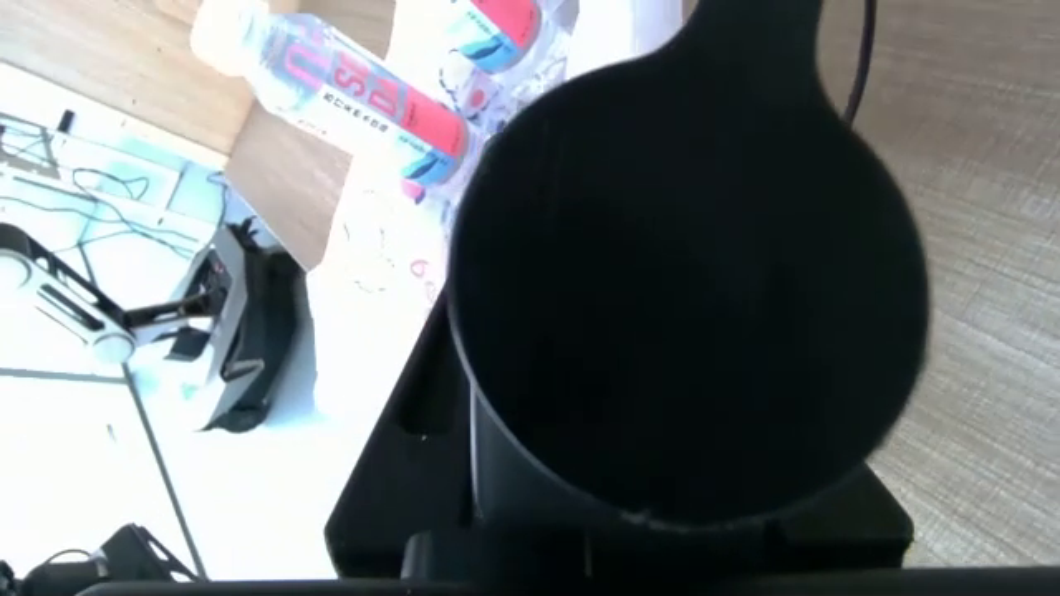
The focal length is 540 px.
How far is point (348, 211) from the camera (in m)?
0.36
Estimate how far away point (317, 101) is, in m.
0.28
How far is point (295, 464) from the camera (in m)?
1.59
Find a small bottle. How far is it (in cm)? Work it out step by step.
Pixel: (325, 85)
Opposite edges: (311, 133), (363, 48)
Size in pixels = √((363 - 311)² + (133 - 48)²) = 100 px
Physical size ≈ 5.5 cm
Distance = focal length × physical size / size in pixels = 540 × 5.5 / 100 = 29.7 cm
